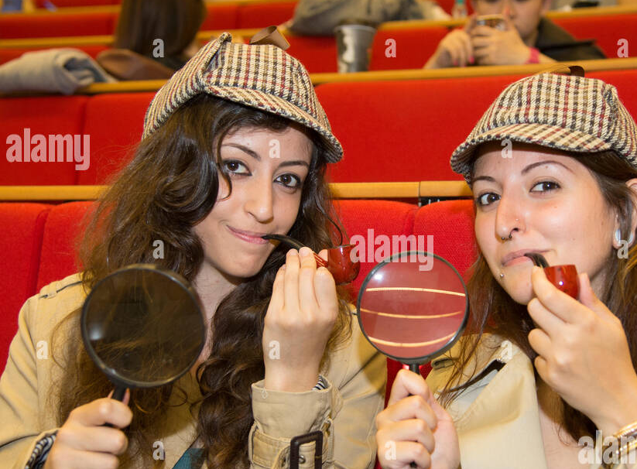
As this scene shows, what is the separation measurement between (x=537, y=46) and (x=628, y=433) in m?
1.95

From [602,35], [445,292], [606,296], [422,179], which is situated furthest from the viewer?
[602,35]

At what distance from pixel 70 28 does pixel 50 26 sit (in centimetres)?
11

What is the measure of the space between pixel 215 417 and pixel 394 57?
2146 millimetres

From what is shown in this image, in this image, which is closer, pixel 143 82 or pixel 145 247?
pixel 145 247

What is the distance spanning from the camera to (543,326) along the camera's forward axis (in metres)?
0.98

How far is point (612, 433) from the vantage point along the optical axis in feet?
3.17

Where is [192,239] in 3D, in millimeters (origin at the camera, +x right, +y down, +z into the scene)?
(-217, 10, 1460)

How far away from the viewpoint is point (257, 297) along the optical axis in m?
1.50

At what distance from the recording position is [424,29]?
3.09 m

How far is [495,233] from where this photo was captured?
3.92ft

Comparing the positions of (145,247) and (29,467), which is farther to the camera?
(145,247)

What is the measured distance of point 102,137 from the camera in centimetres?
236

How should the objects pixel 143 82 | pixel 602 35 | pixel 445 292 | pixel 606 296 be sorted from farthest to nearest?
pixel 602 35, pixel 143 82, pixel 606 296, pixel 445 292

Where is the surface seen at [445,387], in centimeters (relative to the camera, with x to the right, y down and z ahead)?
(20, 24, 129)

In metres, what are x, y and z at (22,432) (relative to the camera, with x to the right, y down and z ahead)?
(-0.45, 0.31, 1.30)

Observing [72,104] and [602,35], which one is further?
[602,35]

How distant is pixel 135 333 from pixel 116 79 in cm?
191

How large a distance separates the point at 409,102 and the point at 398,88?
0.05 metres

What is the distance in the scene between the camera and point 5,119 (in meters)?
2.47

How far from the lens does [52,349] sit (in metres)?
1.40

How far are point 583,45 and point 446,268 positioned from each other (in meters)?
1.81

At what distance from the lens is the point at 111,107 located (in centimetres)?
237
